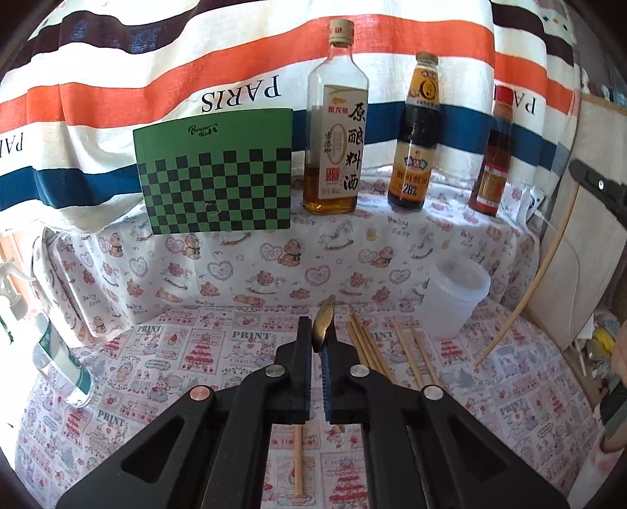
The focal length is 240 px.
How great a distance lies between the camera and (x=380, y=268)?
348 millimetres

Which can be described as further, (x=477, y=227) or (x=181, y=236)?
(x=477, y=227)

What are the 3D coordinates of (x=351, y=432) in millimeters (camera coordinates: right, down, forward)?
(41, 181, 206)

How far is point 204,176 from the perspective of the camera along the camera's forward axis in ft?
0.720

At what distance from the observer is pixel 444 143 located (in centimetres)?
27.7

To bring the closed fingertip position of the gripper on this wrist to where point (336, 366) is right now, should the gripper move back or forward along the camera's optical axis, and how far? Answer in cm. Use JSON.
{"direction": "back", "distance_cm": 4.9}

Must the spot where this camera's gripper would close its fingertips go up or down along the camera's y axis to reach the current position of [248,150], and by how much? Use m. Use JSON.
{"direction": "up", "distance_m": 0.143}

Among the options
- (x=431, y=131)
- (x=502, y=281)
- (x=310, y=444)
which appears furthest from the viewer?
(x=502, y=281)

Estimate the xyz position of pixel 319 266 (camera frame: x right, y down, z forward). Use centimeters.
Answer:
(0.9, 0.7, 32.6)

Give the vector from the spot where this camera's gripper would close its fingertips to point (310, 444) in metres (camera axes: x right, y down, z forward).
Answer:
(-0.002, 0.152, 0.063)

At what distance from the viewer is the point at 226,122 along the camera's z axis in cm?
19.0

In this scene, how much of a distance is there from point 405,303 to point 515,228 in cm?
27.4

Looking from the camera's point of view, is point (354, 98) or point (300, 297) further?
point (300, 297)

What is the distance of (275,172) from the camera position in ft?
0.748

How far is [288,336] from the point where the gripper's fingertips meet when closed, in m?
0.204

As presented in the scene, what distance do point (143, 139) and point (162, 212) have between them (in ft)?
0.294

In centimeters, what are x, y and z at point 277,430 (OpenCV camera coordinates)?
(-3.7, 17.7, 20.5)

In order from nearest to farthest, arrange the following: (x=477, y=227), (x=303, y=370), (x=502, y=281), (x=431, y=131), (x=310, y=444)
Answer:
(x=303, y=370) < (x=310, y=444) < (x=431, y=131) < (x=477, y=227) < (x=502, y=281)

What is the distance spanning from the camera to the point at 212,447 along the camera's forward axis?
5.0 centimetres

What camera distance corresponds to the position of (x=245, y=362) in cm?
27.8

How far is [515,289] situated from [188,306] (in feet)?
2.253

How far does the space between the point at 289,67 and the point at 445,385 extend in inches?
18.30

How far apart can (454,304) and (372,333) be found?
0.125 metres

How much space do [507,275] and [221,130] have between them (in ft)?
1.739

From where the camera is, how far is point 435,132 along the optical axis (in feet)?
0.885

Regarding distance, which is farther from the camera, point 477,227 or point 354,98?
point 477,227

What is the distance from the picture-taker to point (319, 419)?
0.219 m
